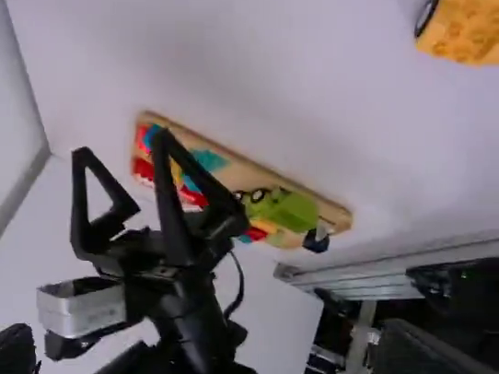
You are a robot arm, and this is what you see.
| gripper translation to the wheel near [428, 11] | 15 cm to the right, then 9 cm up, then 21 cm forward |
